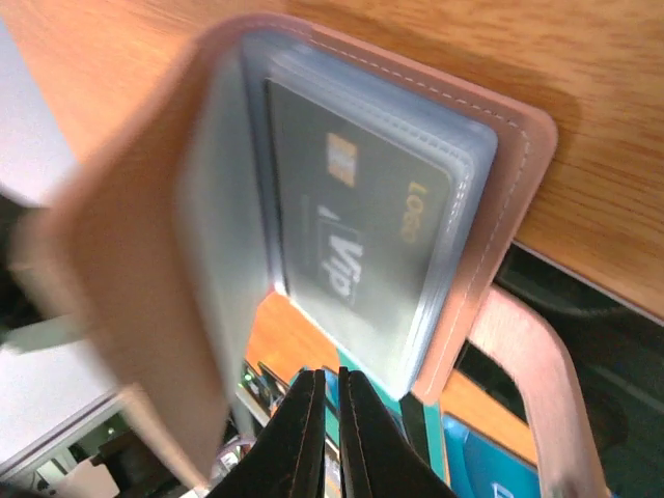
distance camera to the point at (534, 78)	0.06 m
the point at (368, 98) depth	0.08 m
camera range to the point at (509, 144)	0.07 m
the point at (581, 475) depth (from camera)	0.07 m
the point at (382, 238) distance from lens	0.10 m
